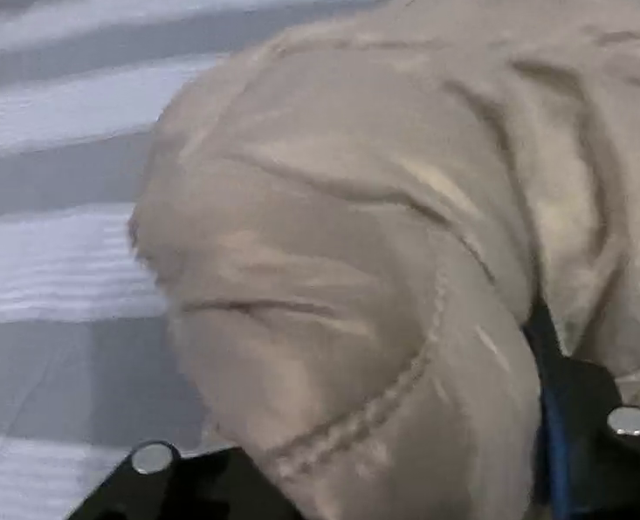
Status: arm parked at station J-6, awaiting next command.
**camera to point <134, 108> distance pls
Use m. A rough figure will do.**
It's about 0.43 meters away.

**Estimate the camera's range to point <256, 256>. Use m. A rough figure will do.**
Looks like 0.09 meters.

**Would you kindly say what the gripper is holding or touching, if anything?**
Shiny beige fabric between its jaws

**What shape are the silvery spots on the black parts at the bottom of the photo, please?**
Round

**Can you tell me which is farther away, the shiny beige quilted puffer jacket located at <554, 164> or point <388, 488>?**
It would be the shiny beige quilted puffer jacket located at <554, 164>.

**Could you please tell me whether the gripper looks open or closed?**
The gripper looks open, with its two black jaws spread apart.

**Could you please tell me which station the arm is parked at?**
Station J-6

